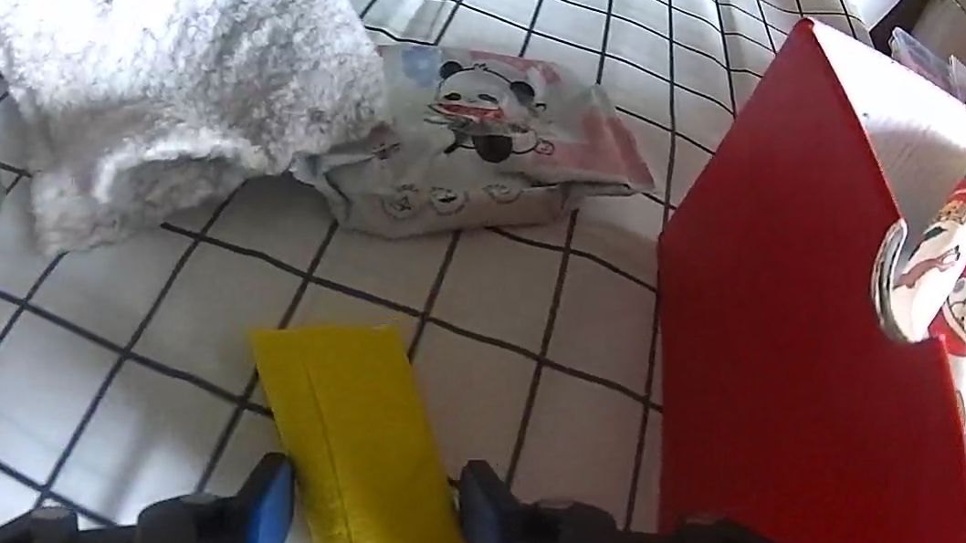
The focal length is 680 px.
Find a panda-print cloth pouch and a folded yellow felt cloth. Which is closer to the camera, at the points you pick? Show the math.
Panda-print cloth pouch: pixel (487, 138), depth: about 23.1 cm
Folded yellow felt cloth: pixel (375, 469), depth: about 14.5 cm
Compare the depths: 14.5 < 23.1
Answer: folded yellow felt cloth
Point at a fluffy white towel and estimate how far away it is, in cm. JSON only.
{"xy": [174, 56], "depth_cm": 21.5}
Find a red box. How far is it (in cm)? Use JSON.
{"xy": [804, 328], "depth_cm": 13.7}
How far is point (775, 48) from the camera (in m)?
0.358
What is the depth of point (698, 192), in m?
0.214
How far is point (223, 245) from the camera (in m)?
0.212
